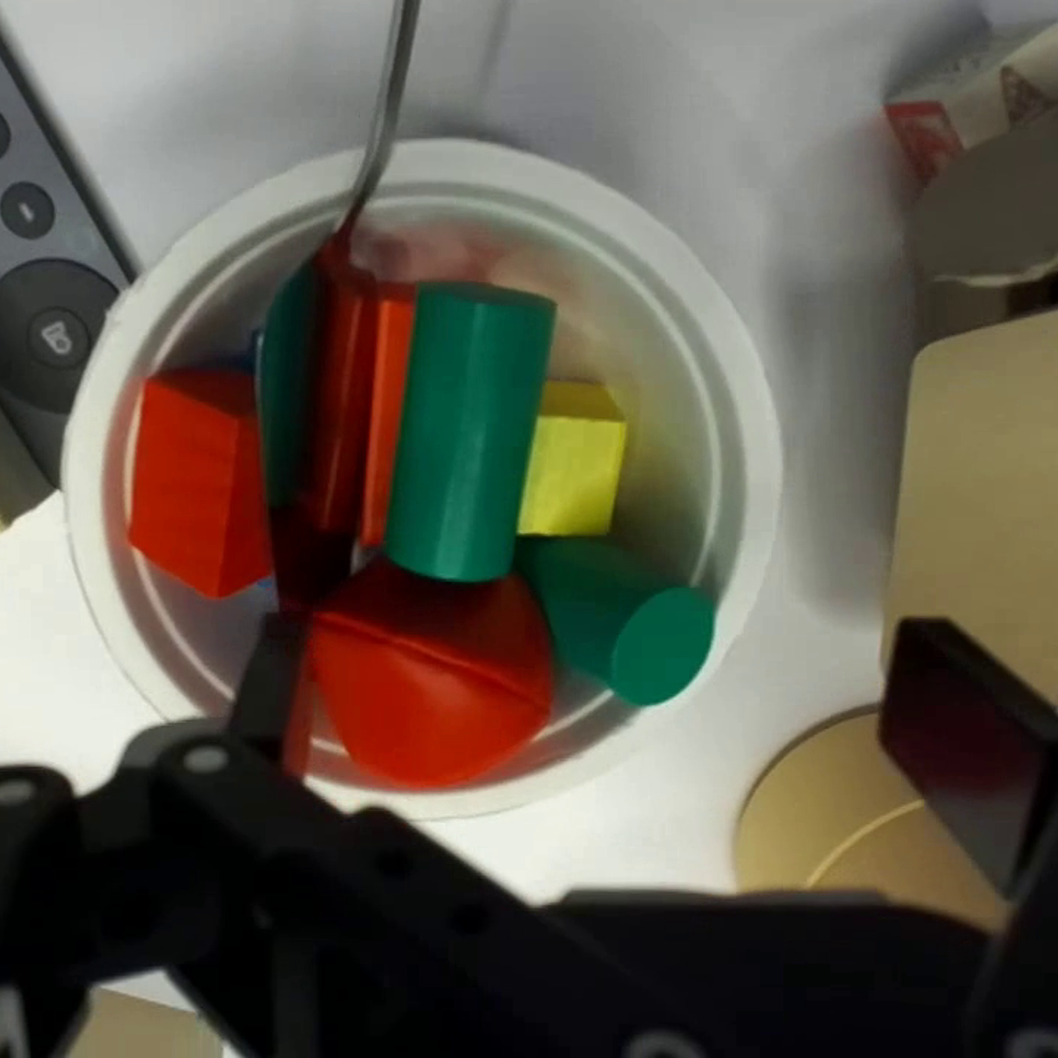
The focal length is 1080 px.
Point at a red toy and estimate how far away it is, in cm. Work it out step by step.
Location: (197, 501)
Endpoints: (199, 369), (199, 591)
Apparent size = 591 - 369 = 222 px
Actual size ≈ 4.8 cm
Distance from the camera = focal length · actual size / apparent size = 1080 · 4.8 / 222 = 23.4 cm
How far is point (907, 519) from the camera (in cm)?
24.1
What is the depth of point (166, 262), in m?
0.22
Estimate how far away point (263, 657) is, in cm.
14.0
